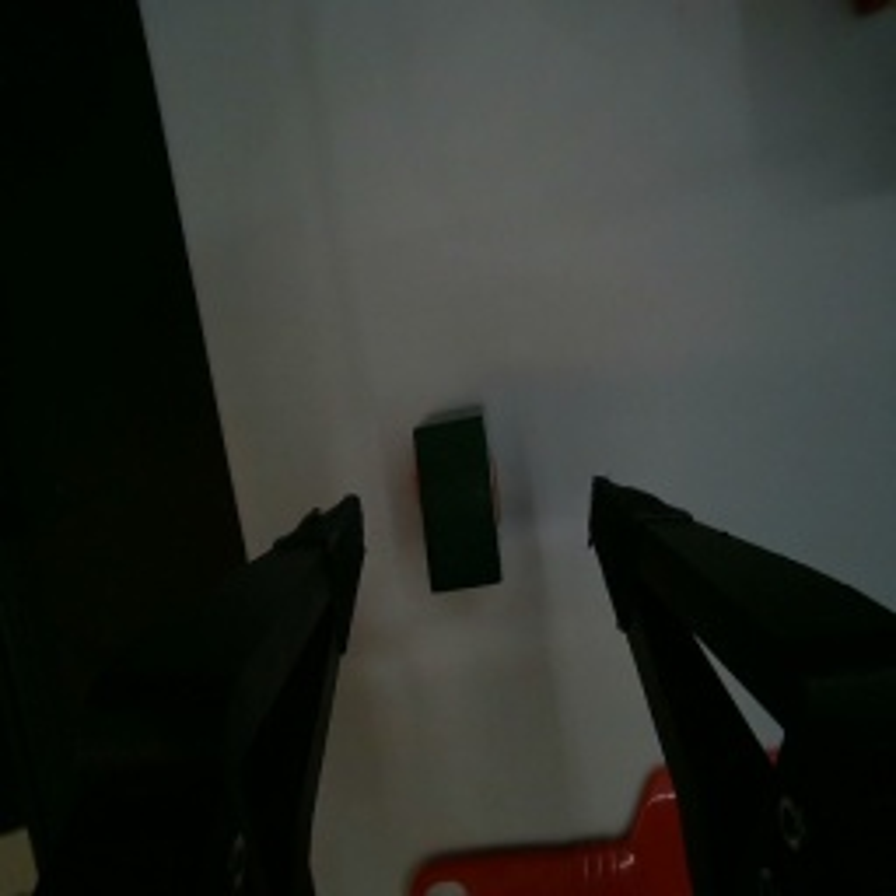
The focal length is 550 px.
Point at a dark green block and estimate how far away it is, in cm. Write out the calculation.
Location: (456, 505)
Edges: (423, 503), (496, 494)
Size in the image = sqrt((496 - 423)**2 + (503 - 494)**2) = 74 px
Physical size ~ 2.2 cm
Depth = focal length * physical size / size in the image = 550 * 2.2 / 74 = 16.4 cm
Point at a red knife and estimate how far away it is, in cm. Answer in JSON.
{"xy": [582, 855], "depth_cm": 19.3}
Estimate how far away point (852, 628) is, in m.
0.075
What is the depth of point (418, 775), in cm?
19.8
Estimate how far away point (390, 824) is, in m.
0.201
